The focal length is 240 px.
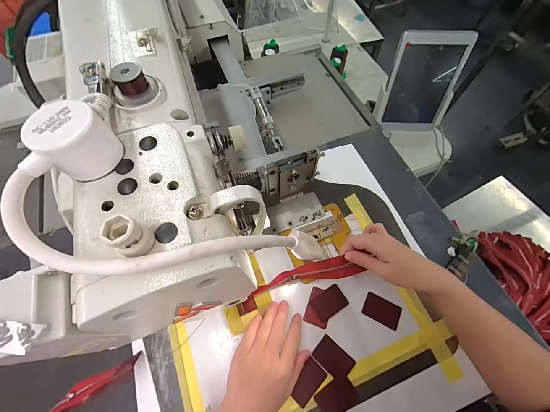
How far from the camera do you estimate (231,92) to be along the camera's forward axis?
16.46 inches

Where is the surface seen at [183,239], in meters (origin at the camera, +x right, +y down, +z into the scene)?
(-0.054, 0.020, 0.144)

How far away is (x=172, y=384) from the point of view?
325 mm

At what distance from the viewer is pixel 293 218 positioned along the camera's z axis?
16.65 inches

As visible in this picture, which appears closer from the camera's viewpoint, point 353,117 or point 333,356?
point 333,356

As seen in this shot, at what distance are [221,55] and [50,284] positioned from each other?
1.876 feet

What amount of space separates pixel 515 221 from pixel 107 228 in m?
1.000

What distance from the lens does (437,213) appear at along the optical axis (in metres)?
0.441

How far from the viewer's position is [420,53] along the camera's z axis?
51.4 cm

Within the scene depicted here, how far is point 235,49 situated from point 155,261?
636 mm

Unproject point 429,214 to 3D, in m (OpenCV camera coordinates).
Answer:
(0.282, 0.015, 0.443)

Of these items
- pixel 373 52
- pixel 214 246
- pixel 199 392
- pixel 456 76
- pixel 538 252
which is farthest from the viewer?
pixel 373 52

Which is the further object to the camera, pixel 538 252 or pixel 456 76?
pixel 538 252

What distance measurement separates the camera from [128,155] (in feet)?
0.561

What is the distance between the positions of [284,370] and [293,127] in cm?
45.8

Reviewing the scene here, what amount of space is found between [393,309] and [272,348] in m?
0.194

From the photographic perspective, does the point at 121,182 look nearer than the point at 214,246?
No

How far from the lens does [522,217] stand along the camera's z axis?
714 mm

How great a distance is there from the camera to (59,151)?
0.142 meters

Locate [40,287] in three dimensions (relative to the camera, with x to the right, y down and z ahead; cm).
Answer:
(-14.0, 4.9, 14.6)

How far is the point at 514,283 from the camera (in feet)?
1.829

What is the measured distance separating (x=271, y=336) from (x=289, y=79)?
484 millimetres

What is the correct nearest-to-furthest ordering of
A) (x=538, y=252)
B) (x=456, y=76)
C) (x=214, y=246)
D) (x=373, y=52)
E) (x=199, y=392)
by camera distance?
(x=214, y=246), (x=199, y=392), (x=456, y=76), (x=538, y=252), (x=373, y=52)
